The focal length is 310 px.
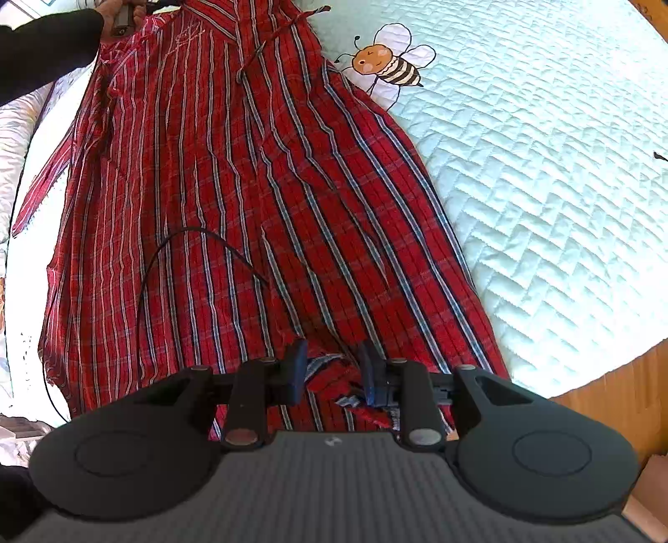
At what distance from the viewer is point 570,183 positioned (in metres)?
0.21

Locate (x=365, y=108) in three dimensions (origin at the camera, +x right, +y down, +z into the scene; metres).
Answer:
(0.026, -0.152, 0.255)

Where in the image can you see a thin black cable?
(190, 229)

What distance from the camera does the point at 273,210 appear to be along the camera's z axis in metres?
0.26

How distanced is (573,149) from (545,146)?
3.3cm

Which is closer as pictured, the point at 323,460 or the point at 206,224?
the point at 323,460

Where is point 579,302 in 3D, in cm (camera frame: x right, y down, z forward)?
(20.1, 2.2, 20.0)

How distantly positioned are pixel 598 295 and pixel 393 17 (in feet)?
1.26

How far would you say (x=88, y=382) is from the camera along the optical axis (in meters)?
0.31

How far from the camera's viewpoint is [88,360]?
315 millimetres

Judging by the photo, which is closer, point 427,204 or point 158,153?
point 427,204

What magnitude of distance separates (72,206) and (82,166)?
0.07 meters

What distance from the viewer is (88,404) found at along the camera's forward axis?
1.029 ft

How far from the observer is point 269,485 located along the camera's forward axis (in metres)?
0.04

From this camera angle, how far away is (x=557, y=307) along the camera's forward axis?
205 mm

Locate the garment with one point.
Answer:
[250, 208]

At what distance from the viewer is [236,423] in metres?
0.06

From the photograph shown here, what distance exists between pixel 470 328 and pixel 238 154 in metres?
0.27

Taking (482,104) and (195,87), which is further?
(195,87)

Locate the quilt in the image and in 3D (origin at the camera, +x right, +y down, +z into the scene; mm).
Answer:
(542, 167), at (185, -97, 224)
